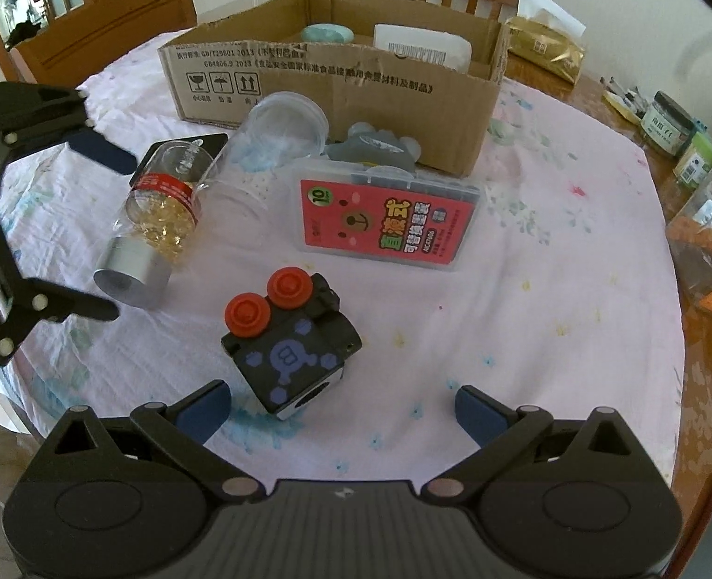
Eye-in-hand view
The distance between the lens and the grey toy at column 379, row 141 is 17.6 centimetres.
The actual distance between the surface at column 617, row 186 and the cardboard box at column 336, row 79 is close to 26.4 centimetres.
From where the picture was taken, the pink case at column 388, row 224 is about 16.0 centimetres away.
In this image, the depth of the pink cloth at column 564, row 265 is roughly 19.1 centimetres.
